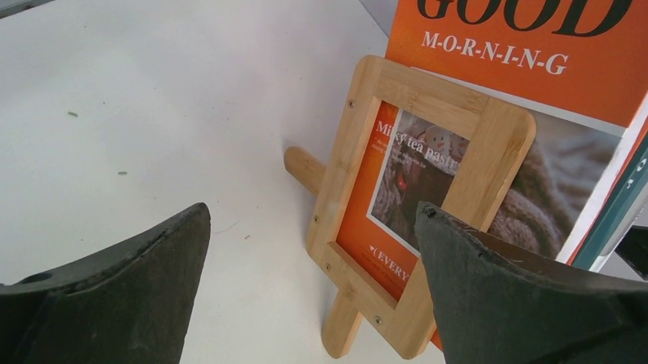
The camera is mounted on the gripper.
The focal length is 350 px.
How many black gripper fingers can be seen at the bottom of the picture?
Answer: Two
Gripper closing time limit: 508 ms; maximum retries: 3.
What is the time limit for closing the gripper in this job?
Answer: 508 ms
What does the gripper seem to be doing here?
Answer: It seems to be reaching for or handling the wooden frame-like stand beside the printed cover.
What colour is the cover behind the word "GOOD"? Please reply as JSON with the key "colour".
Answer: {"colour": "orange"}
Sideways move to line up with the orange-red book at (539,46), please. Answer in inches. Roughly is fine.
Answer: Right: 5 inches
